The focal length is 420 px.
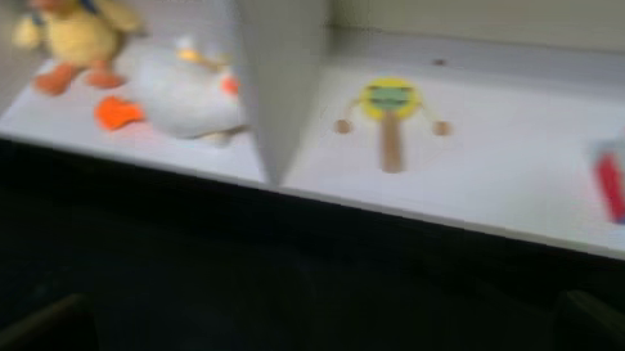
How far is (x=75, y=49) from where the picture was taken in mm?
418

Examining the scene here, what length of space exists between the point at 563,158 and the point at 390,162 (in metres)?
0.139

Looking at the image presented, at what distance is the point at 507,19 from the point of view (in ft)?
1.322

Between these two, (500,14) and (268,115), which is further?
(500,14)

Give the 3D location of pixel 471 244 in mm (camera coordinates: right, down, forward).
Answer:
(151, 66, 405)

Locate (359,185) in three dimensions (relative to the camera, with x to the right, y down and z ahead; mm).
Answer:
(38, 8, 346)

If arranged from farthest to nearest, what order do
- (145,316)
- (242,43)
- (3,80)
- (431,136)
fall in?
(3,80)
(145,316)
(431,136)
(242,43)

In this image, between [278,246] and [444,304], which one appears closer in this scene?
[444,304]

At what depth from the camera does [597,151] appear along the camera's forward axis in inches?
13.72

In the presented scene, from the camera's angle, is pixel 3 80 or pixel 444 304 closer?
pixel 444 304

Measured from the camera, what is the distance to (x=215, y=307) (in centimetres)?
39.2

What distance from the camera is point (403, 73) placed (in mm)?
410

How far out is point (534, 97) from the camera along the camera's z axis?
383 millimetres

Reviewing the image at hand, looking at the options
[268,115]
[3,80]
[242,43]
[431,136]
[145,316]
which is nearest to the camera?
[242,43]

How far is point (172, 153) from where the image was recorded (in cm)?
38.0

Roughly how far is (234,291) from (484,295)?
22.9cm

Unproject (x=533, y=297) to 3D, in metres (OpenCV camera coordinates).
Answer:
(0.194, 0.108, 0.376)

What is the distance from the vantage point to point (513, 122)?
37.0 cm

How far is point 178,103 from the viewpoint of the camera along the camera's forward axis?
0.339 m

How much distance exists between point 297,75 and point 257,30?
0.101 metres

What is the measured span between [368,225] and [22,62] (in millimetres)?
403

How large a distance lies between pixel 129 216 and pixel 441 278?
32.8 cm

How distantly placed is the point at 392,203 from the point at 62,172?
0.393m
